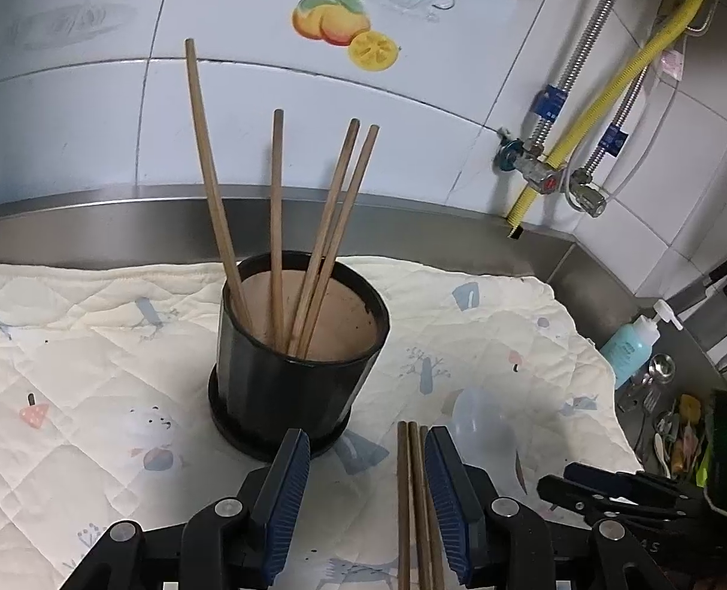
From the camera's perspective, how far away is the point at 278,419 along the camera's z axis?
0.691 feet

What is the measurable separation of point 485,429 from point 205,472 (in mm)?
253

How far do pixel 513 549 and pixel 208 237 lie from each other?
0.303 meters

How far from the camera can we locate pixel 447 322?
42.7cm

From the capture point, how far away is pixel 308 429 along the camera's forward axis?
22.6cm

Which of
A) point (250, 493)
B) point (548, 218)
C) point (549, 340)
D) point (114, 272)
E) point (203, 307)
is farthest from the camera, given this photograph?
point (548, 218)

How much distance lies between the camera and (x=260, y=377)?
0.190 metres

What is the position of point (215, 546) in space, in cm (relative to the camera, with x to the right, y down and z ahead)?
(-3.1, 5.0, 5.8)

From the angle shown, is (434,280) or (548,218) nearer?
(434,280)

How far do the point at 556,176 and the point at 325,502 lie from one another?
386 mm

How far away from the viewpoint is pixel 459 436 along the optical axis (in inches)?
12.20

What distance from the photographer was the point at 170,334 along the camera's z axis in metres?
0.288

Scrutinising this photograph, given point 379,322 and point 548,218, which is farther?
point 548,218

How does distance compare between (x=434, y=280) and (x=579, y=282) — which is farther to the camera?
(x=579, y=282)

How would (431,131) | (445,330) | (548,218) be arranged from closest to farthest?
1. (431,131)
2. (445,330)
3. (548,218)

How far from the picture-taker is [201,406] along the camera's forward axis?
250 millimetres

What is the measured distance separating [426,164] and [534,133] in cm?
13.5

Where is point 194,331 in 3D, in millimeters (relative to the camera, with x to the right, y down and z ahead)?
(-149, 29, 300)

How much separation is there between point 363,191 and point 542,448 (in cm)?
32.2

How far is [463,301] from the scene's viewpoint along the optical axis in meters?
0.445

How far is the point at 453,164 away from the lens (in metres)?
0.388

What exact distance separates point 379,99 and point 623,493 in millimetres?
384

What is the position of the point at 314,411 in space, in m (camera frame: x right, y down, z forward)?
(-0.029, 0.069, 0.212)
